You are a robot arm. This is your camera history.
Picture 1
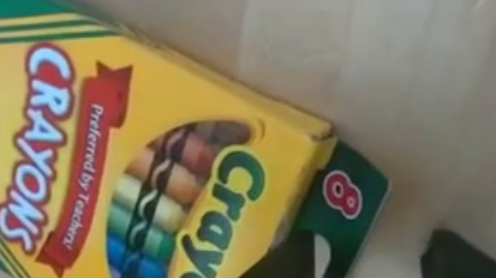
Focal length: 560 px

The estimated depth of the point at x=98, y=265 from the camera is 11.6 centimeters.
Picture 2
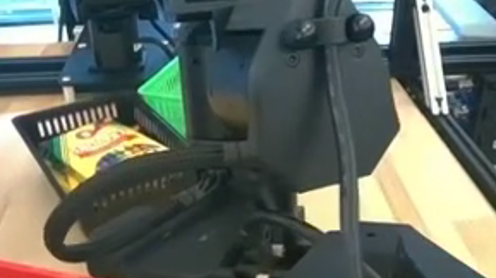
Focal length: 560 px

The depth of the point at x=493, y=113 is 74.7 centimeters.
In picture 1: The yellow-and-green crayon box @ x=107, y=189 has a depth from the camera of 11.1 centimeters.
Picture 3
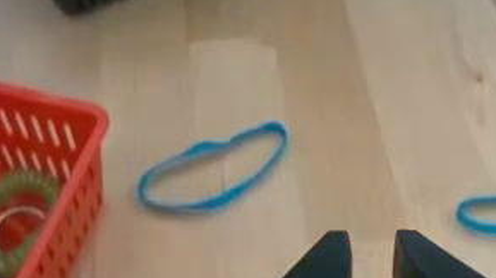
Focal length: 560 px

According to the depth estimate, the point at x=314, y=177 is 26.9 centimeters from the camera.
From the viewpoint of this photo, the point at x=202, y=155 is 27.8 centimeters away.
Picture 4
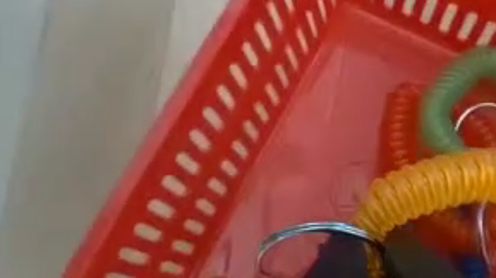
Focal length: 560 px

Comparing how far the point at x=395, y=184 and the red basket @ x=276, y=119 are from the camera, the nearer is the point at x=395, y=184.
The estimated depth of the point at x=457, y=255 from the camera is 15.4 centimeters.
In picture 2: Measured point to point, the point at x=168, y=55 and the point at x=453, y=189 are 39.2 centimeters apart.
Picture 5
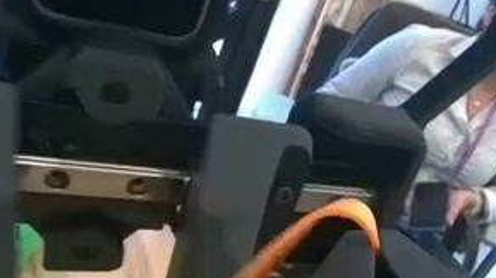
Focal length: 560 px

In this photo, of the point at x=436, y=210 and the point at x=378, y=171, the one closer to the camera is the point at x=378, y=171.
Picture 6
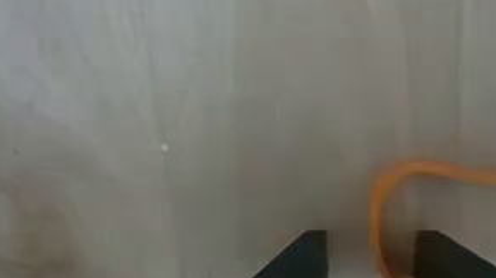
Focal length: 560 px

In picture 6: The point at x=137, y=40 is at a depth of 10.1 centimeters.
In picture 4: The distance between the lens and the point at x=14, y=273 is 19.3 centimeters.
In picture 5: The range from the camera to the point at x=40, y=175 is 14.4 centimeters.
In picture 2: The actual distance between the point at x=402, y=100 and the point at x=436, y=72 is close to 5.3 centimeters.
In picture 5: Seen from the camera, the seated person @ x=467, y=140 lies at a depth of 112.3 centimeters.
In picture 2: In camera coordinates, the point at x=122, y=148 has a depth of 49.0 centimeters.
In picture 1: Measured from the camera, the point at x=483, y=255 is 8.8 centimeters away.
